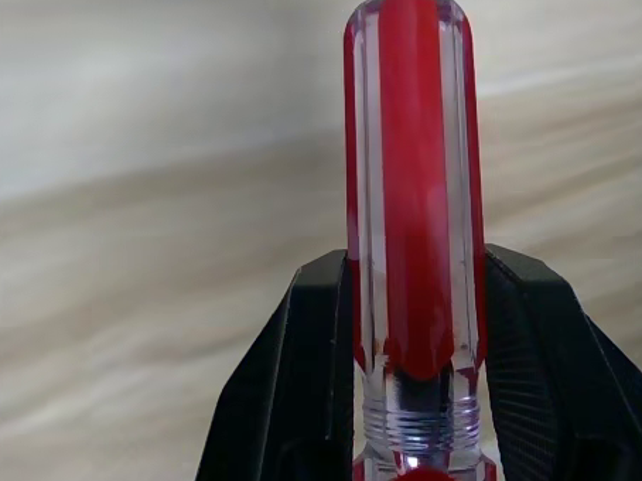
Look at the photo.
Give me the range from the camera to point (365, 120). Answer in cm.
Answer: around 9.3 centimeters
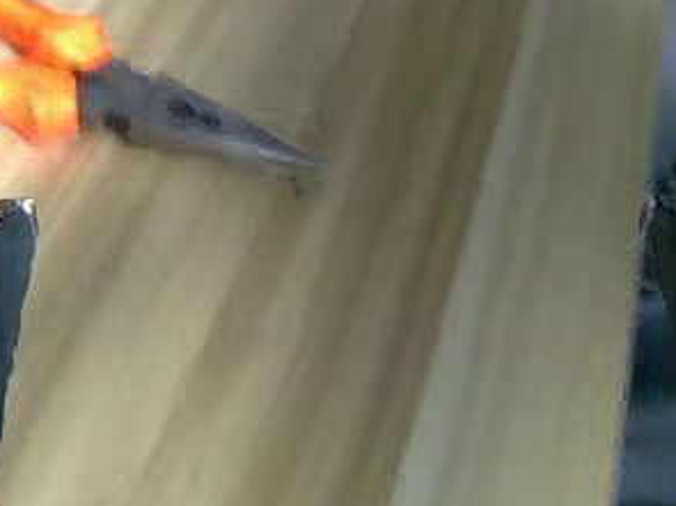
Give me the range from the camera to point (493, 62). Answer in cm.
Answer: around 30.8 centimeters
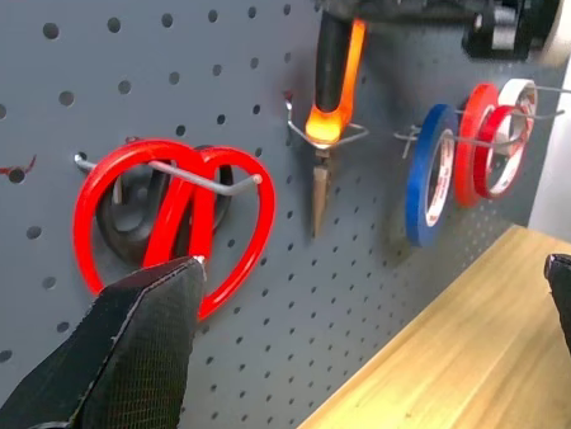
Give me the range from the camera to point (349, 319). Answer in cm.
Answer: around 44.4 centimeters
